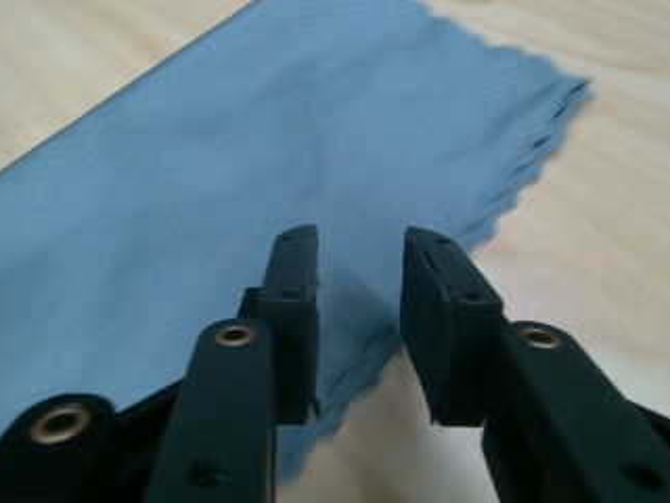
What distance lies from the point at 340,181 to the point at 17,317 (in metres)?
0.09

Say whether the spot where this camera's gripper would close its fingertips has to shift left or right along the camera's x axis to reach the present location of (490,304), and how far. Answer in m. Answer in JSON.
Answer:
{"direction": "right", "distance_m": 0.018}

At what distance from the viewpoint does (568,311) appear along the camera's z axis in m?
0.12

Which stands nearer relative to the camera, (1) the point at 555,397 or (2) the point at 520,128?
(1) the point at 555,397

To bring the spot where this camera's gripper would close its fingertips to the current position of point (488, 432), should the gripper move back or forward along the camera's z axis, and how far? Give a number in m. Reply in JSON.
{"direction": "back", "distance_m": 0.040}

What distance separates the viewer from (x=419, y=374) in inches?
3.30

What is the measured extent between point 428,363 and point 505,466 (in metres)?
0.02

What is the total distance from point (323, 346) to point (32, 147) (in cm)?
12.0

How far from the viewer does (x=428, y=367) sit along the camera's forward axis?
80 mm

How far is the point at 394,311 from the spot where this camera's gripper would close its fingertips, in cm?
1.4

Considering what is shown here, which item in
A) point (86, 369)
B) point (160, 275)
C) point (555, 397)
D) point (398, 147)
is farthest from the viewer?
point (398, 147)

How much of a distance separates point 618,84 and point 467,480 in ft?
0.47

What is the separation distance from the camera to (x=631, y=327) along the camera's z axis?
118 mm

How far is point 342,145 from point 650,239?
94 millimetres

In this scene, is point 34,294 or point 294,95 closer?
point 34,294

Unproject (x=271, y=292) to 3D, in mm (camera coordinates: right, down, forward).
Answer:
(-10, 7, 74)

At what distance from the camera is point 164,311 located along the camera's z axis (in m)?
0.10

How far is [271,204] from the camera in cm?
13.4

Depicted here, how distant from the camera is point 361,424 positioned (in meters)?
0.10

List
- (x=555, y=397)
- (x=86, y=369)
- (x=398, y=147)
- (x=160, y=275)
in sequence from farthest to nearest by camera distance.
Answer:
(x=398, y=147) > (x=160, y=275) > (x=86, y=369) > (x=555, y=397)

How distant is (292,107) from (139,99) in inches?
2.10

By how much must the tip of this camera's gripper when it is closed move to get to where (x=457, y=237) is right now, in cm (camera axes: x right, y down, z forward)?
(2.9, -1.0, 1.8)

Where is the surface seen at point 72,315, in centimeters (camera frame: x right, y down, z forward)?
(-5.9, 1.4, 10.0)

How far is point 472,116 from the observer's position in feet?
0.50

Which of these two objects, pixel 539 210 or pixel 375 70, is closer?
pixel 539 210

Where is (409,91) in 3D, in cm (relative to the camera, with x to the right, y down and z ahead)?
(2.6, -5.6, 15.9)

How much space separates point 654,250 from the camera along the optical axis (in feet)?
0.42
